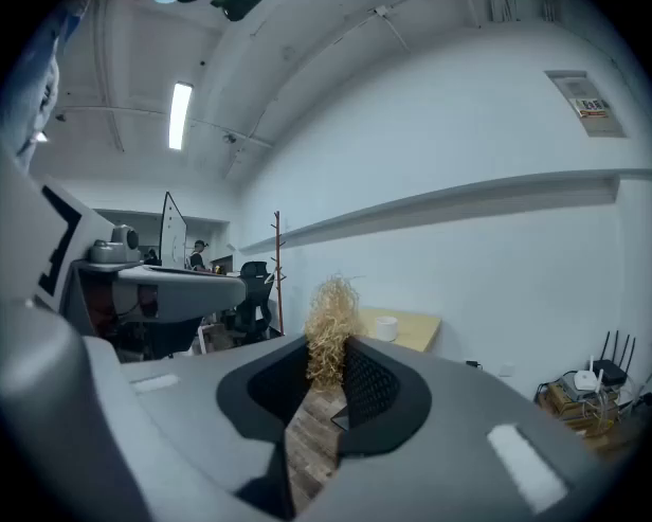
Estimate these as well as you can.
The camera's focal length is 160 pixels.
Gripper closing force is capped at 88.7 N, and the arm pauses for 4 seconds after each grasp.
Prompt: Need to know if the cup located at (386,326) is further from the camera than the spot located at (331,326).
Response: Yes

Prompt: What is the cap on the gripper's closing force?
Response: 88.7 N

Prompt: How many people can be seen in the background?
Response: One person is visible in the background.

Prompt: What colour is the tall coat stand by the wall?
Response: Reddish brown

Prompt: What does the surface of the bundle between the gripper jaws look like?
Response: It is a tangled, shaggy mass of thin, straw-like strands.

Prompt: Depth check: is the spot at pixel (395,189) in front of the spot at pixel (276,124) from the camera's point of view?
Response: Yes

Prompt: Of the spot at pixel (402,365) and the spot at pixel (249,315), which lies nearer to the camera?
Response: The spot at pixel (402,365)

